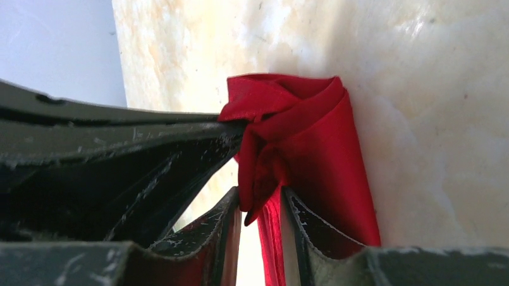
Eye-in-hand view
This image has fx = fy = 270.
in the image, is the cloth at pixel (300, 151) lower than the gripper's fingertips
no
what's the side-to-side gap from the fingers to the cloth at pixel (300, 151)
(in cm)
1.7 centimeters right
